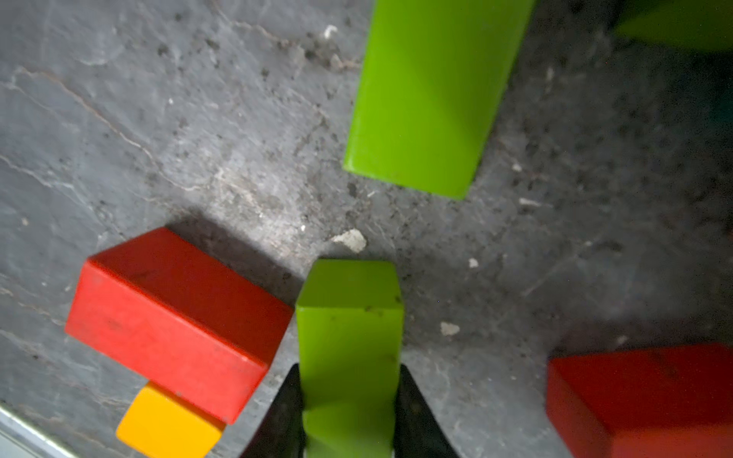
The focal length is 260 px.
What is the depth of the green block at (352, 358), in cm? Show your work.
Actual size ≈ 2.9 cm
Opposite edges: (299, 358), (399, 358)
Apparent size = 399 − 299 = 100 px
Depth = focal length × actual size ÷ apparent size = 260 × 2.9 ÷ 100 = 7.5 cm
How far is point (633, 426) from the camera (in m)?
0.076
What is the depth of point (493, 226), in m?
0.089
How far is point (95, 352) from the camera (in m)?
0.120
